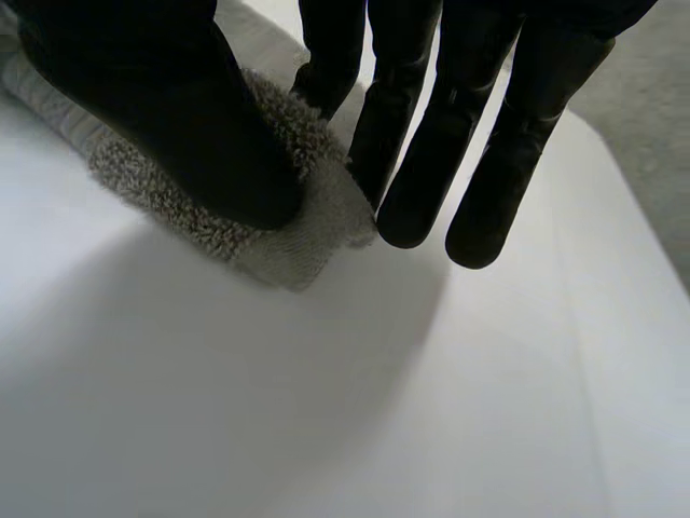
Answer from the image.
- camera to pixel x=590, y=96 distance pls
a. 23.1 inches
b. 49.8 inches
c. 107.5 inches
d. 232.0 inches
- a.
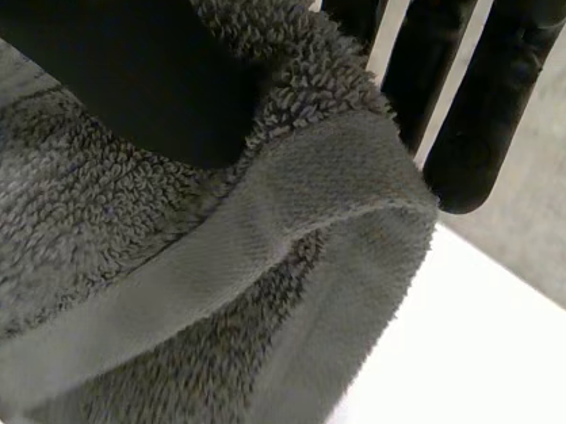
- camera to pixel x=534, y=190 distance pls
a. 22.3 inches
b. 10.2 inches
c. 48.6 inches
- a.
